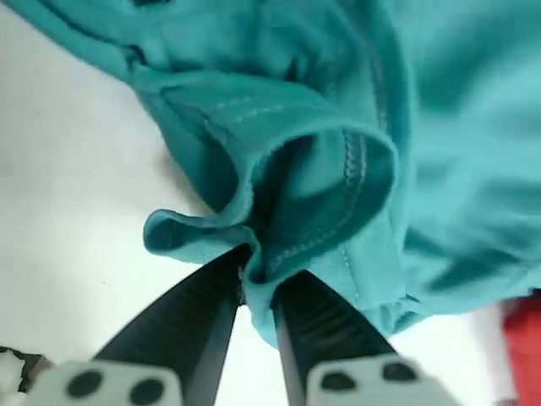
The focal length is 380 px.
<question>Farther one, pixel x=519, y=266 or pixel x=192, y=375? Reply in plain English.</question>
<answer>Between pixel x=519, y=266 and pixel x=192, y=375, the more distant from the lens is pixel x=519, y=266.</answer>
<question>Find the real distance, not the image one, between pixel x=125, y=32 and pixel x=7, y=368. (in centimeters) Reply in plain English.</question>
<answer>The straight-line distance between pixel x=125, y=32 and pixel x=7, y=368 is 16.8 cm.</answer>
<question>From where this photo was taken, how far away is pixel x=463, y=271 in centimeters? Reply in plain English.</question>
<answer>From the look of it, pixel x=463, y=271 is 13.9 cm from the camera.</answer>
